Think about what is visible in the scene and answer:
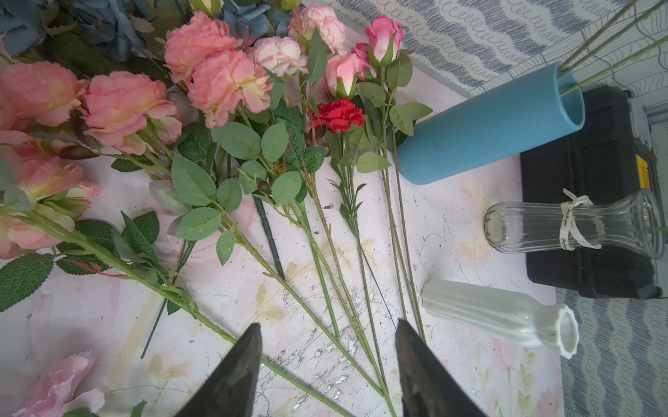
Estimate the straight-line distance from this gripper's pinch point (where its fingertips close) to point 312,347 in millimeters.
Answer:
248

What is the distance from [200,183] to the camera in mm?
236

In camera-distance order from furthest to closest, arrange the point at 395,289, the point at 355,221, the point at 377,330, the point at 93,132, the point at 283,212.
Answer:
1. the point at 395,289
2. the point at 377,330
3. the point at 355,221
4. the point at 283,212
5. the point at 93,132

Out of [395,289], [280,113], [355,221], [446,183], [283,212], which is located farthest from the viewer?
[446,183]

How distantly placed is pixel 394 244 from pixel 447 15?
378mm

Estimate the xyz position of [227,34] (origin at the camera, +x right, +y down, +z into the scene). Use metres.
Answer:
(-0.098, -0.152, 0.225)

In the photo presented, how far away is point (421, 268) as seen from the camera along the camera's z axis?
411 mm

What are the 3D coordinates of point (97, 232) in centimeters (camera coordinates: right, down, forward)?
(-21.7, 2.6, 21.8)

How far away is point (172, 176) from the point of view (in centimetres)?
22.0

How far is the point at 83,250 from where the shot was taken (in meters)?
0.192

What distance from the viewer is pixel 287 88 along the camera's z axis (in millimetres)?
332

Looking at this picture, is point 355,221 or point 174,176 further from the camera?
point 355,221

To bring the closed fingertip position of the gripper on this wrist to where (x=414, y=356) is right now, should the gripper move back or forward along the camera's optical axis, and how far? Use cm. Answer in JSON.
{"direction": "back", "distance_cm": 2.0}

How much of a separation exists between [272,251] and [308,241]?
52 mm

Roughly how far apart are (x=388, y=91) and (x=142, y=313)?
1.271ft

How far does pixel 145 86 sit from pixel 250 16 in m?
0.136

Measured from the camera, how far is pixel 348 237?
1.153ft

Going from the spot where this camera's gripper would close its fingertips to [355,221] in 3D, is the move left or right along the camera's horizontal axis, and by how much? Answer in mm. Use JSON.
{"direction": "right", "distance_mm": 37}

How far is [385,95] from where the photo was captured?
1.092 ft

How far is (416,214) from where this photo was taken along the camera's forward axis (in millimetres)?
421

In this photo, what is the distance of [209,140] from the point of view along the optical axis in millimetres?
249

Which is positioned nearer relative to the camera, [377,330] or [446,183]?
[377,330]

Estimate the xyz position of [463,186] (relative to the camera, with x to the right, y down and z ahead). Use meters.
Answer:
(0.285, -0.033, 0.494)

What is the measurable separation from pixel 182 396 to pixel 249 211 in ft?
0.625

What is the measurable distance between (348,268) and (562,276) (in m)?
0.500

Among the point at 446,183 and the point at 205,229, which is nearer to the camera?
the point at 205,229

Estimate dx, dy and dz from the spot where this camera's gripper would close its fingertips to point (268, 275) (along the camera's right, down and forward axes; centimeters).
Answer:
(-7.1, 2.9, 17.8)
